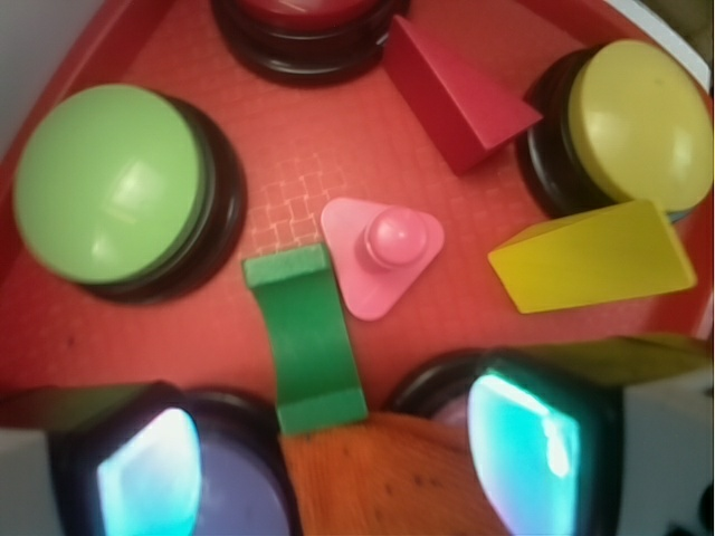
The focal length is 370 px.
I'm wondering whether the small dark green wooden block seen at (307, 341) is less wide than 4 cm.
Answer: yes
The yellow button seen at (637, 117) to the green button seen at (106, 184), how far?
Answer: That's roughly 19.0 cm.
What's the depth of the small dark green wooden block seen at (307, 341) in this frame?
Answer: The depth is 13.9 cm.
